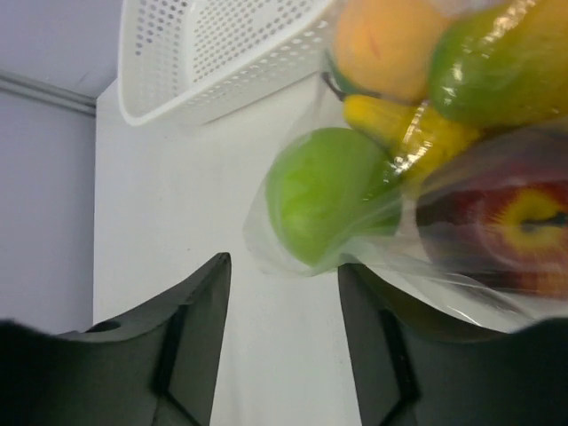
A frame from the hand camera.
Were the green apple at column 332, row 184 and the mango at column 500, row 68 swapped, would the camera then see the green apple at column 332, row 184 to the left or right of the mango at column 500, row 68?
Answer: right
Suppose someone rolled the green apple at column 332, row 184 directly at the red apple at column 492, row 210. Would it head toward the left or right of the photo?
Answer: right
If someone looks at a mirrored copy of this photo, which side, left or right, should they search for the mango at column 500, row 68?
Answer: left
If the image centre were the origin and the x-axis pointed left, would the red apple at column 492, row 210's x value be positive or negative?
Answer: negative
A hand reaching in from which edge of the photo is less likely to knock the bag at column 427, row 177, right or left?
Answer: left
